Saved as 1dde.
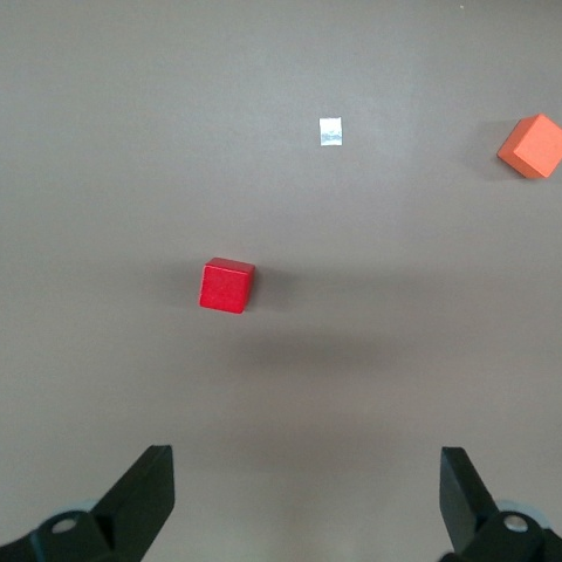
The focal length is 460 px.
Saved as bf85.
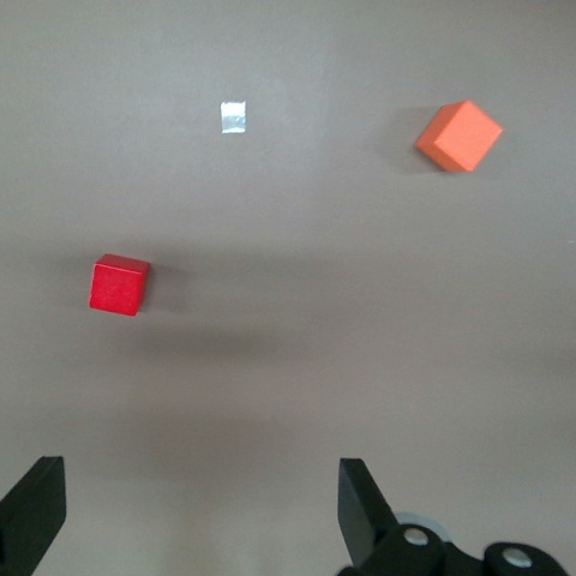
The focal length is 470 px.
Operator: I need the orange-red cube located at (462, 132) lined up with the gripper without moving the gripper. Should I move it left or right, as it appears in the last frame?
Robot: Left.
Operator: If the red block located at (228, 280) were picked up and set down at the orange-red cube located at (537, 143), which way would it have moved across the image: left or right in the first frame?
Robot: Right.
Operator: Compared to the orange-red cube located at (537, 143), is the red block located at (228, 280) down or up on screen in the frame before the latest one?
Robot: Down.
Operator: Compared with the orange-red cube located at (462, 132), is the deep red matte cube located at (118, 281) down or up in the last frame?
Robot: Down.
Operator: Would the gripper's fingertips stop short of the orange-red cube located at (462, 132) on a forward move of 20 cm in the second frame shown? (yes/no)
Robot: Yes.
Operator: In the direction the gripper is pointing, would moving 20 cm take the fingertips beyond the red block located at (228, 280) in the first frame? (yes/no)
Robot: No.
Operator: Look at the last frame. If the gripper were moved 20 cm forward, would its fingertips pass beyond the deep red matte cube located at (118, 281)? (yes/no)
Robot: No.
